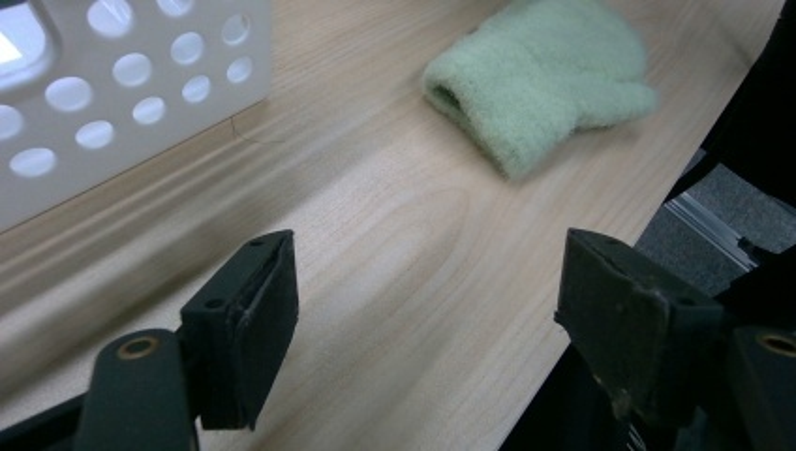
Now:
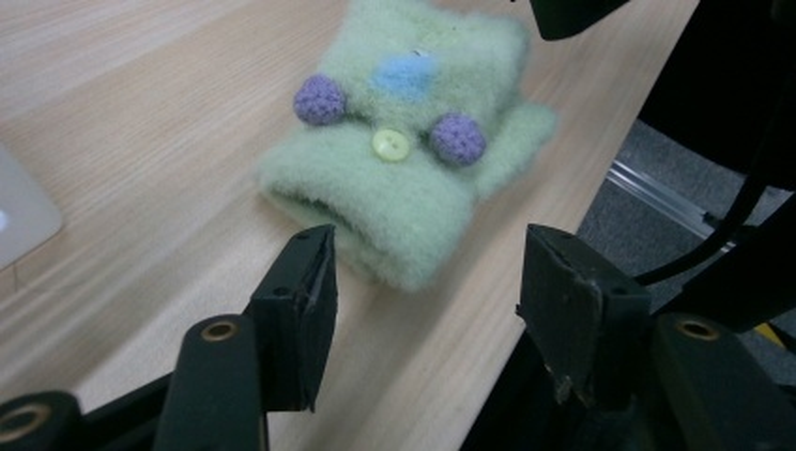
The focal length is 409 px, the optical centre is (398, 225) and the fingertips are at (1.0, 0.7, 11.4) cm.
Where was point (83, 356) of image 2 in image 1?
[288, 195]
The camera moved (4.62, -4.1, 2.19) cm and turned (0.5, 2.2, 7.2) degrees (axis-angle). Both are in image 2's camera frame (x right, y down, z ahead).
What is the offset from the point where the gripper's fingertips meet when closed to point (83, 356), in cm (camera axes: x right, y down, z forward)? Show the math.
Same point in image 1: (288, 195)
Lens distortion: small
Without the rotation = (288, 195) rotated by (-0.5, -2.2, -7.2) degrees = (268, 213)
Parallax in x = 268 - 83 = 185 px
Pixels from centre = 268 - 398 = -130 px
Depth = (focal length × move right - pixels from centre × move ahead) / parallax = (409 × 4.62 - (-130) × 2.19) / 185 = (1889.58 - (-284.7)) / 185 = 2174.28 / 185 = 11.8 cm
Right of the camera = (x - centre x) × depth / focal length = (83 - 398) × 11.8 / 409 = -9.1 cm
Down from the camera = (y - centre y) × depth / focal length = (356 - 225) × 11.8 / 409 = 3.8 cm
Offset = (right, down, depth) - fingertips = (-9.1, 3.8, 11.8) - (1.0, 0.7, 11.4) = (-10.1, 3.1, 0.4) cm
Between the fingers? no
